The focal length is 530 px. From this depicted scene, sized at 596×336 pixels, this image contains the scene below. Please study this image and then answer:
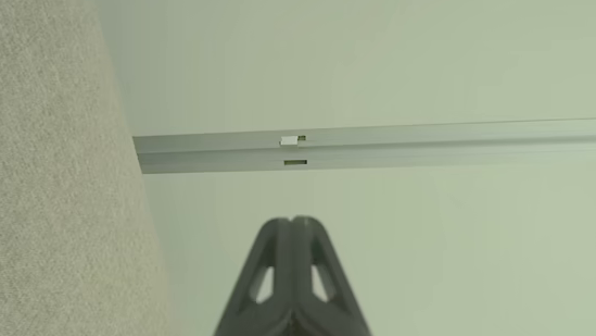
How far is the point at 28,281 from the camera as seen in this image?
24.9 centimetres

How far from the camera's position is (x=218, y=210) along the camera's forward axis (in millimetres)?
841

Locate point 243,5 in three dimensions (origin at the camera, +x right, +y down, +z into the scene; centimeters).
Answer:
(-6.8, -20.2, 67.3)

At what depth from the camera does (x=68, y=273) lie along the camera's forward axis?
0.292 metres

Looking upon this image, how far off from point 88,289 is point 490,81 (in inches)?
22.94

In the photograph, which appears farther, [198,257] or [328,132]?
[198,257]

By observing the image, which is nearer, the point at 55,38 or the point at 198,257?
the point at 55,38

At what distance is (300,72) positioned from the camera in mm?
717

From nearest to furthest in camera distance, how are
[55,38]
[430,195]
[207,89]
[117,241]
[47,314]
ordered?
[47,314] < [55,38] < [117,241] < [207,89] < [430,195]

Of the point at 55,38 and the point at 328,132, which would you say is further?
the point at 328,132

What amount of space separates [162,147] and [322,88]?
0.827 ft

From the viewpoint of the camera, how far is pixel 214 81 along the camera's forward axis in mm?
724

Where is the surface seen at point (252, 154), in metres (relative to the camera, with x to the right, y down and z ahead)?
(-0.068, -0.020, 0.786)

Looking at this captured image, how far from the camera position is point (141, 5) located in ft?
2.195

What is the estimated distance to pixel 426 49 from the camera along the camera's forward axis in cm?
69.6

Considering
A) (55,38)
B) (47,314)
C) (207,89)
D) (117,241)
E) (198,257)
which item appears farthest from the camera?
(198,257)

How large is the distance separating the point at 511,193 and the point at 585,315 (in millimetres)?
314

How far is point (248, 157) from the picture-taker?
78.8 cm

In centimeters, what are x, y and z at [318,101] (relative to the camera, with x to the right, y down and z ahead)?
(2.8, -9.1, 73.9)

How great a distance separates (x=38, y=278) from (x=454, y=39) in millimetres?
581

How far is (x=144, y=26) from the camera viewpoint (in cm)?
68.4

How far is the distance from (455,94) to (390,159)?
0.418ft

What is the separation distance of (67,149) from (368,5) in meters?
0.471
